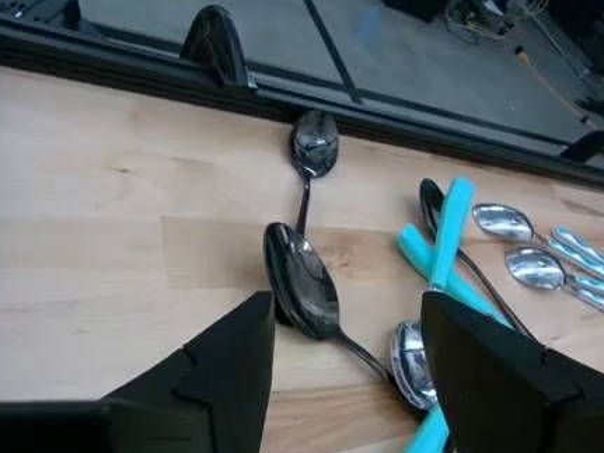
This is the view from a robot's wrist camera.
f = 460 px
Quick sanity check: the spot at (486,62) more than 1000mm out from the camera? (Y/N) Y.
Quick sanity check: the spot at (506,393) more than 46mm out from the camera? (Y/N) Y.
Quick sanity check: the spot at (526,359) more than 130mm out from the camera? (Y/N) N.
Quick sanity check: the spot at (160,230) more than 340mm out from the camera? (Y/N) N.
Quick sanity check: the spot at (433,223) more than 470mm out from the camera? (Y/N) N.
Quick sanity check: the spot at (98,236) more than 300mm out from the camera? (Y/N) N.
